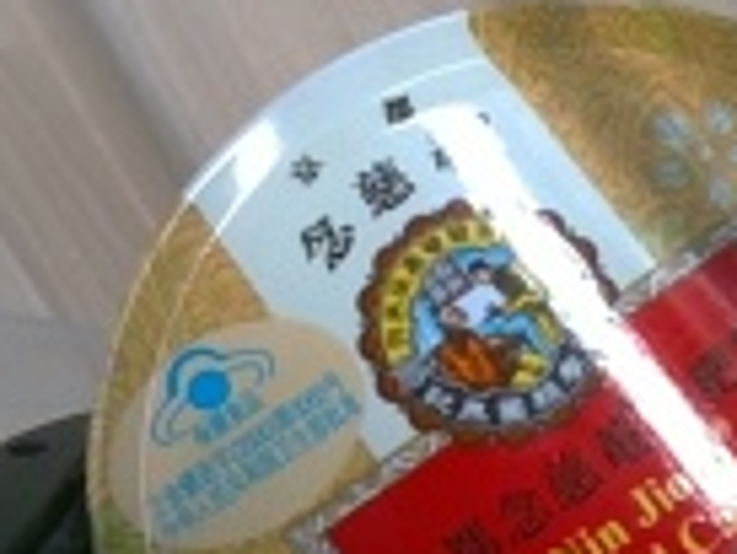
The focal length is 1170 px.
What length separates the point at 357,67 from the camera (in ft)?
0.25

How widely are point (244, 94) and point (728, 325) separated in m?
0.12

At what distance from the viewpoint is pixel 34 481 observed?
8.1 cm

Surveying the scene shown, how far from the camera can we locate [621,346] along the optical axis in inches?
2.76

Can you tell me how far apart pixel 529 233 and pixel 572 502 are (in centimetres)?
1.7

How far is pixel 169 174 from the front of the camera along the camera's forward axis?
0.18 meters

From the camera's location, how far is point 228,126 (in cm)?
18.0

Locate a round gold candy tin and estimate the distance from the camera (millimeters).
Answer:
(589, 476), 68 millimeters

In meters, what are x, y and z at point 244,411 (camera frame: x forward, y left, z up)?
(0.071, 0.007, -0.008)

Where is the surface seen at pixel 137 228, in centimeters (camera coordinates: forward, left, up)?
(18.1, 3.4, 0.7)

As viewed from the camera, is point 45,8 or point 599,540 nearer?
point 599,540

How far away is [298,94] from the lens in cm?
7.7

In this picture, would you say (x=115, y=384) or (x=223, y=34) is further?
(x=223, y=34)

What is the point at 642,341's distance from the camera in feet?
0.23

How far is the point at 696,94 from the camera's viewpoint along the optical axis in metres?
0.07
